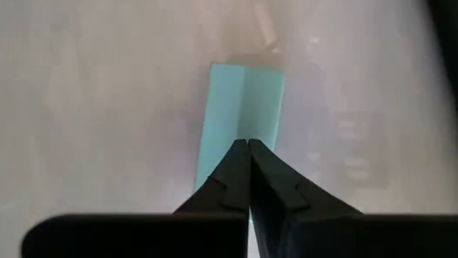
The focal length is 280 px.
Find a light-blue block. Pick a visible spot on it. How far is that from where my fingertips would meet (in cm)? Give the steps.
Where the fingertips would meet: pixel (242, 158), depth ≈ 10.9 cm
Light-blue block: pixel (229, 103), depth ≈ 11.7 cm
Ahead = object depth - fingertip depth = 11.7 - 10.9 = 0.8 cm
Right of the fingertips ≈ -0.5 cm
Down from the fingertips ≈ -2.2 cm
Total distance = sqrt(ahead^2 + right^2 + down^2) = sqrt(0.8^2 + (-0.5)^2 + (-2.2)^2) = 2.4 cm
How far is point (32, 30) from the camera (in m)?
0.128
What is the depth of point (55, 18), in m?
0.126
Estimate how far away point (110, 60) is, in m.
0.125
